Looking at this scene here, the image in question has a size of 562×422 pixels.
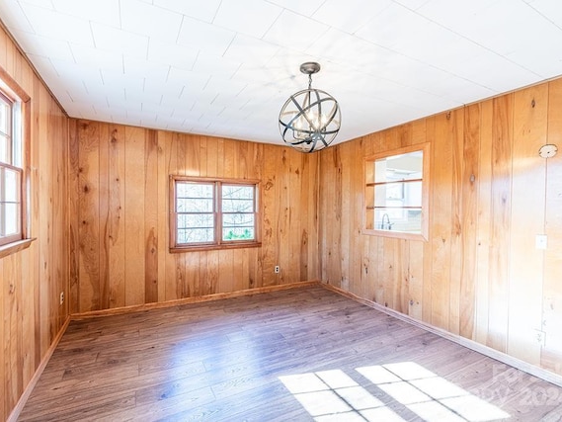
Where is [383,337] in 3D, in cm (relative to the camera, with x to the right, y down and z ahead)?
(112, 138, 306)

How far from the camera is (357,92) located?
262 centimetres

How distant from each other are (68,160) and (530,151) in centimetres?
482

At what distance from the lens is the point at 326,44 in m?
1.84

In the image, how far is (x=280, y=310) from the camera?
12.6 feet

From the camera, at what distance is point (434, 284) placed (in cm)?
323

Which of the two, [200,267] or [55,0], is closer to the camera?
[55,0]

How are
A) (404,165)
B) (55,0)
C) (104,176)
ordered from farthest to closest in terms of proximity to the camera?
(404,165)
(104,176)
(55,0)

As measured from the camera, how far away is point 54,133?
9.17ft

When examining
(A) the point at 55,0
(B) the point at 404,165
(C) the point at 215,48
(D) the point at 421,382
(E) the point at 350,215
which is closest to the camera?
(A) the point at 55,0

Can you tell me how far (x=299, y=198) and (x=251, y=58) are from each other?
3156 mm

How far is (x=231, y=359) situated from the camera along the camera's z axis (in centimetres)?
259

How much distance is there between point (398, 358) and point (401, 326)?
30.7 inches

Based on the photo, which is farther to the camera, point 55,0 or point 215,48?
point 215,48

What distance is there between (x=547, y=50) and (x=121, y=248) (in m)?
4.59

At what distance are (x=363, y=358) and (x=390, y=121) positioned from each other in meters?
2.69

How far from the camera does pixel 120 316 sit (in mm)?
3557

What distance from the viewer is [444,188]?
123 inches

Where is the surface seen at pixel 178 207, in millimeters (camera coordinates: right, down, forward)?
(-1504, -58, 4076)

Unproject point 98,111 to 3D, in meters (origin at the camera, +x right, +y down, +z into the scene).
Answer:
(-2.07, -1.13, 3.14)

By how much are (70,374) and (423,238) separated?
3.74 metres

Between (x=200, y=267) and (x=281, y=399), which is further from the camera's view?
(x=200, y=267)

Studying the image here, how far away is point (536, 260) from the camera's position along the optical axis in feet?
7.87
